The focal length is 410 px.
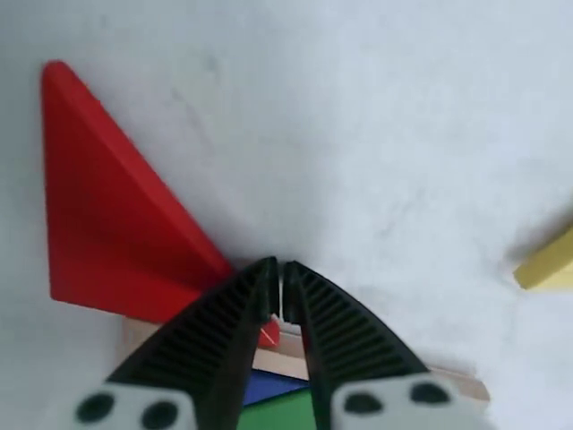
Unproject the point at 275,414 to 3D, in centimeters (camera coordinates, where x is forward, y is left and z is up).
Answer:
(14.4, 0.2, -7.2)

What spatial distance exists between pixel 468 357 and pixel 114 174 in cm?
13.0

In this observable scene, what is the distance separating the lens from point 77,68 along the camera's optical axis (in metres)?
0.103

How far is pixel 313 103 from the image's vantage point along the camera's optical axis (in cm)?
10.3

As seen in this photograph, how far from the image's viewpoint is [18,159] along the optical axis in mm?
117

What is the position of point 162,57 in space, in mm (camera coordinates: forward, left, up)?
(100, 29, 37)

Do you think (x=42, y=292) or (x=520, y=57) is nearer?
(x=520, y=57)

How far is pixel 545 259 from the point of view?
0.387 feet

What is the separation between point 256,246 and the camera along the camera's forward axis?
0.127 m

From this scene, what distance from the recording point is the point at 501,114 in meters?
0.102

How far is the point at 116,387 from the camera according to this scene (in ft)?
0.255

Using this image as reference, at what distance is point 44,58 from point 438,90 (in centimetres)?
9.8

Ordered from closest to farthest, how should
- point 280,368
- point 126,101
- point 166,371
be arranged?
point 166,371, point 126,101, point 280,368

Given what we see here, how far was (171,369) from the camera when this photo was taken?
0.276 ft

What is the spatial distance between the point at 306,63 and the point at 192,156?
0.040 meters

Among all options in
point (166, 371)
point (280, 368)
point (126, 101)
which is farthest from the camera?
point (280, 368)

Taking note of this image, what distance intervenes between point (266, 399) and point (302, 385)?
0.60 inches

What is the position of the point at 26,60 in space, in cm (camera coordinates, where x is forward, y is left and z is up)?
(10.2, 6.4, 3.7)

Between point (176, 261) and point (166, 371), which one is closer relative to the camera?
point (166, 371)

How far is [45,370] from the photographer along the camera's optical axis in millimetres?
157

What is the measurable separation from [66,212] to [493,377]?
0.154m

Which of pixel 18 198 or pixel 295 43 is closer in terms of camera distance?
pixel 295 43

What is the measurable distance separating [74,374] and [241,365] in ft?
0.310
